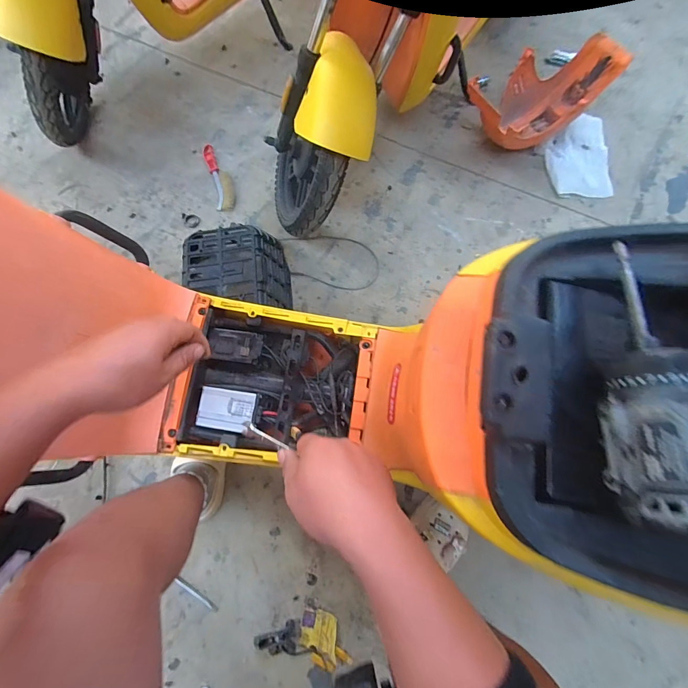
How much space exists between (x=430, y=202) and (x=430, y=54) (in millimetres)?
374

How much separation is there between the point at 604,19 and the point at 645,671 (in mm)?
2029

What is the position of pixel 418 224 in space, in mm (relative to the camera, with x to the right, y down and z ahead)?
(219, -352, 1009)

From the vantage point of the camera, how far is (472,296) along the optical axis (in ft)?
0.91

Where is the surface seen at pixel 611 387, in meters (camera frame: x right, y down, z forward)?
(0.170, 0.028, 0.218)

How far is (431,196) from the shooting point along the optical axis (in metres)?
1.05

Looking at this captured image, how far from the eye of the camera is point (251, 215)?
3.289ft

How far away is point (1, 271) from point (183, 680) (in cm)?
78.1

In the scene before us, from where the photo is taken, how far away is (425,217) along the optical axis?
3.349 ft

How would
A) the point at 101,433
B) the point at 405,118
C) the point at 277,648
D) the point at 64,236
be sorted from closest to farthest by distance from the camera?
1. the point at 64,236
2. the point at 101,433
3. the point at 277,648
4. the point at 405,118

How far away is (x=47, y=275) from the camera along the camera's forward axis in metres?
0.44

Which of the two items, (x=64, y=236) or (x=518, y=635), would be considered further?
(x=518, y=635)

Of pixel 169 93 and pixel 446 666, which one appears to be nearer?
pixel 446 666

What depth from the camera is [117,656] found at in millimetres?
296

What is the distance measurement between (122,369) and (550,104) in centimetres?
141.1

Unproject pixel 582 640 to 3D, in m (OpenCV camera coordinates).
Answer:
(0.486, 0.604, 0.701)

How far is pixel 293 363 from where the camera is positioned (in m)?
0.59

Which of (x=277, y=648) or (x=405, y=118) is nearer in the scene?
(x=277, y=648)

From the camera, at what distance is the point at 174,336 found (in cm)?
32.1

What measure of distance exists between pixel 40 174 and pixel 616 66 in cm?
172.9

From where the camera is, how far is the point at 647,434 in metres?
0.19

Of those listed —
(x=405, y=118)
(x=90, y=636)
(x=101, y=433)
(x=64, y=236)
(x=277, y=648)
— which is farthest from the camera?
(x=405, y=118)

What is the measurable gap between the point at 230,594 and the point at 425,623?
26.15 inches
